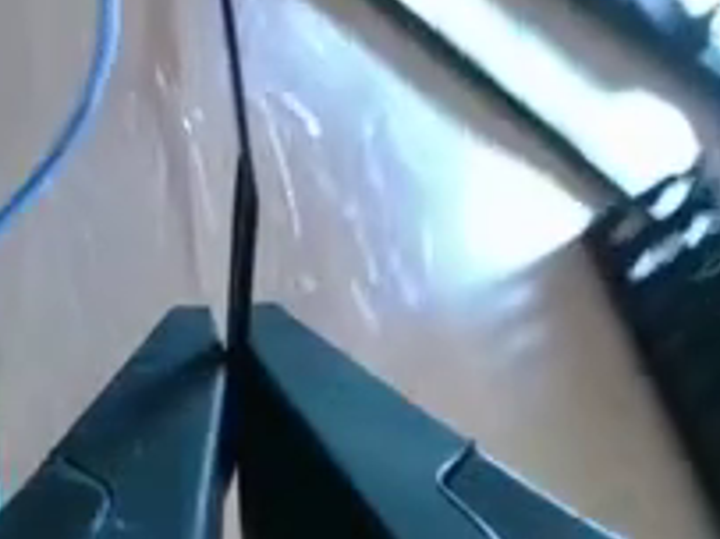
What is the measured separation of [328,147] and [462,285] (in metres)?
0.05

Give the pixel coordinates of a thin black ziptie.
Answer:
[246,200]

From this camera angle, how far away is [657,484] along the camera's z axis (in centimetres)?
35.0

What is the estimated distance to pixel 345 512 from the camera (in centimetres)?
7.1

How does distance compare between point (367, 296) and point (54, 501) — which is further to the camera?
point (367, 296)

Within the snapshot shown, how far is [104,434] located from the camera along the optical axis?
0.07 metres

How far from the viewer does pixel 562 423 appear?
330 millimetres

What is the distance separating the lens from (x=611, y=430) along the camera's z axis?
13.70 inches

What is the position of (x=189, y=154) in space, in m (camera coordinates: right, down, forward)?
(-0.041, -0.027, 0.268)

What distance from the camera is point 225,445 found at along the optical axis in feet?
0.26

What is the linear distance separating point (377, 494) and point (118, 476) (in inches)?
0.60

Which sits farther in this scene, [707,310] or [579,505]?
[707,310]

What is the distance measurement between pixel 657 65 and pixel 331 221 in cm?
35.8

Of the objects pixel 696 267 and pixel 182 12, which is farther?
pixel 696 267

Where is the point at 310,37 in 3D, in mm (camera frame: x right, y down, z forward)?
(-16, -71, 349)

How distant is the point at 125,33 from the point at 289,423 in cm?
21.2

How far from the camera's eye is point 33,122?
0.762 feet

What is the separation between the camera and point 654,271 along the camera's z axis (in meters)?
0.40
